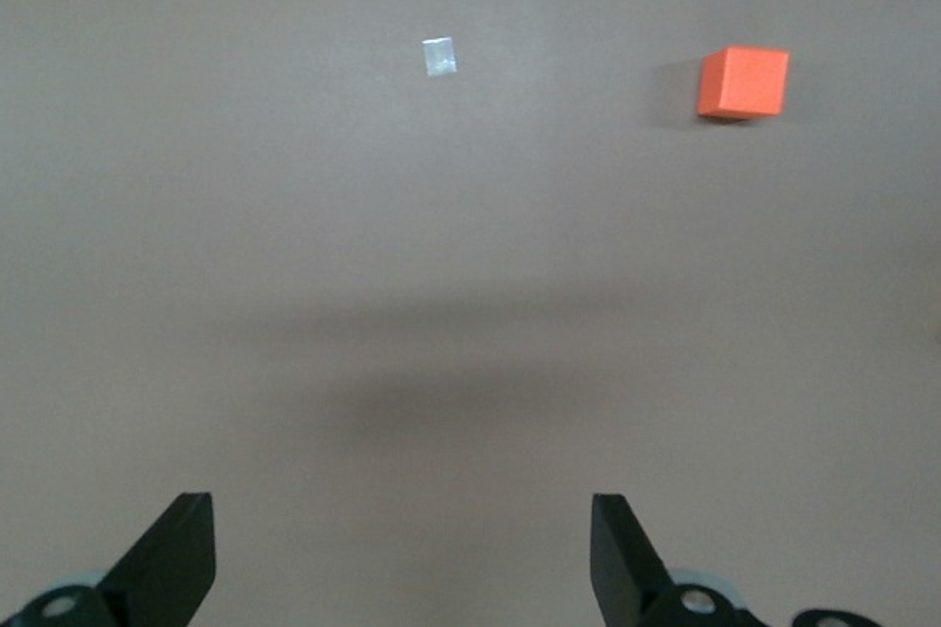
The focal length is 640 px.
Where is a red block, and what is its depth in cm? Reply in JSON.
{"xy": [743, 76], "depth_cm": 49.0}
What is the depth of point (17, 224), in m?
0.56
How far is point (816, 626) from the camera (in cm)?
9.7
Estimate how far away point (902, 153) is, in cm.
54.9
